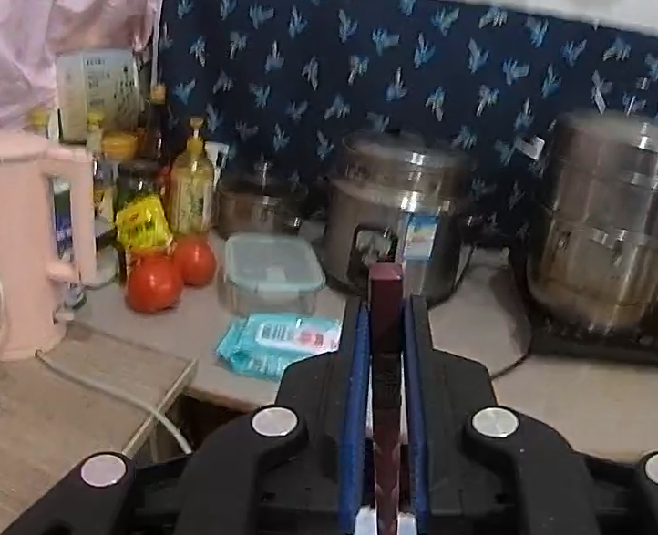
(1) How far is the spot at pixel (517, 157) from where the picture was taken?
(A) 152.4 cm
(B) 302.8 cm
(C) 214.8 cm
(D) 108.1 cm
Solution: D
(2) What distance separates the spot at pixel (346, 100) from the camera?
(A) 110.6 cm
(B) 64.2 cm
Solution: A
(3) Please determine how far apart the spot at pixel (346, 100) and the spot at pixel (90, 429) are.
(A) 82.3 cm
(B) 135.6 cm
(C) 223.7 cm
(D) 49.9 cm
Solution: A
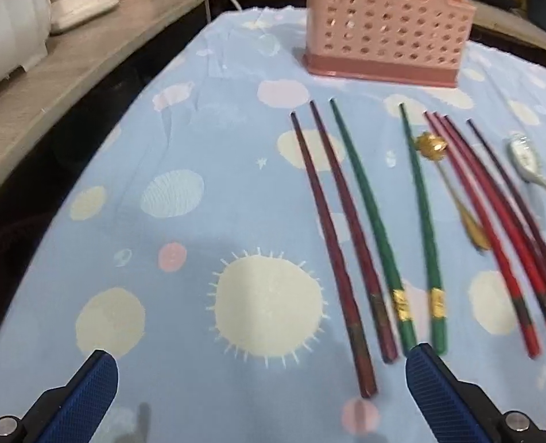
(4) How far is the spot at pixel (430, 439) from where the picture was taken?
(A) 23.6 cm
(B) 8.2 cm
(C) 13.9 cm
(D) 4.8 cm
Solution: C
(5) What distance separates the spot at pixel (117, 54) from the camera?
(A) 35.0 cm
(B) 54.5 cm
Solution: A
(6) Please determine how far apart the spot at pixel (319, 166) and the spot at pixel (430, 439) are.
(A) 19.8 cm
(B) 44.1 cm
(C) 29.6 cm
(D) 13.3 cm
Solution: A
